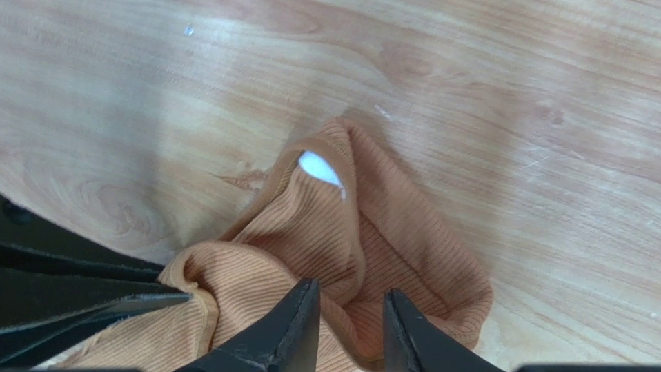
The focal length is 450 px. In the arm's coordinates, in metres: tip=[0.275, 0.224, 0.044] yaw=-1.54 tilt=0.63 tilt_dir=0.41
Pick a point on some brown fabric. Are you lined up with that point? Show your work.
Brown fabric: at (364, 239)
Where the gripper would land if it went straight down: (364, 273)
Gap right in the picture ≈ -0.002 m
Gap up in the picture ≈ 0.012 m
Picture right, in the arm's axes = (cos(yaw), sin(yaw)) = (cos(-1.54), sin(-1.54)) = (0.031, -1.000)
Picture up, in the arm's axes = (-sin(yaw), cos(yaw)) = (1.000, 0.031)
Move = gap right · picture right + gap up · picture up = -0.002 · (0.031, -1.000) + 0.012 · (1.000, 0.031) = (0.012, 0.002) m
Goal = tip + move = (0.275, 0.224) + (0.012, 0.002) = (0.287, 0.226) m
Distance to move = √(0.012² + 0.002²) = 0.012 m
Lined up (within 0.02 m)? 0.012 < 0.02, so yes
